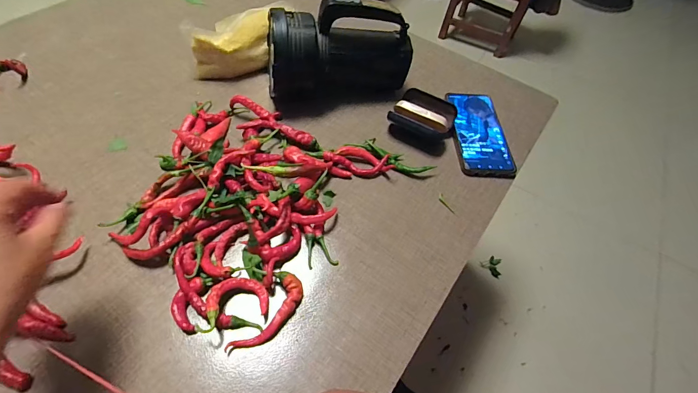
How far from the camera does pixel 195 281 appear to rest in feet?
1.243

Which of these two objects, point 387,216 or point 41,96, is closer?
point 387,216

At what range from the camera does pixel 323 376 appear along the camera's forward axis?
0.353 m

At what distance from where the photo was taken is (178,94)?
0.564 m

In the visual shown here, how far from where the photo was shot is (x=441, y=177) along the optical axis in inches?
20.38

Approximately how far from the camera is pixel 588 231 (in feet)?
3.599

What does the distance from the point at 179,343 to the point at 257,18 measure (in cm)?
47.7

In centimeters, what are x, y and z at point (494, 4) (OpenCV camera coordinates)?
(72.2, -95.0, 180.4)

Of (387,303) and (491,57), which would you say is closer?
(387,303)

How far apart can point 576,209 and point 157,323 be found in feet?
3.563

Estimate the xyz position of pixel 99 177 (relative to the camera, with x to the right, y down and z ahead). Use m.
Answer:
(-0.321, -0.025, 0.456)

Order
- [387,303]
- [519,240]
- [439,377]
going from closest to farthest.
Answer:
[387,303] → [439,377] → [519,240]

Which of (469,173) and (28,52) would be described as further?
(28,52)

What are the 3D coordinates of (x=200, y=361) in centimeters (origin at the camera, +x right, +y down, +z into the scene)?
(-14.2, 15.8, 34.6)

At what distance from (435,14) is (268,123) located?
165.1cm

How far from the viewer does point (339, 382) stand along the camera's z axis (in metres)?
0.352

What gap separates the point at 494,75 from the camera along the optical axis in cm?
66.8

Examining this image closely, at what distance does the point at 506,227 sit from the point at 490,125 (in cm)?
76.1

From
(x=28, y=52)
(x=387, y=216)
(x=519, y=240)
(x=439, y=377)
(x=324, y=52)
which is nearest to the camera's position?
(x=387, y=216)

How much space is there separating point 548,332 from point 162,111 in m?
1.214

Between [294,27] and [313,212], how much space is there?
0.833 feet

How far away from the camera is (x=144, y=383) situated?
13.11 inches

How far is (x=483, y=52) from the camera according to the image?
1.927 m
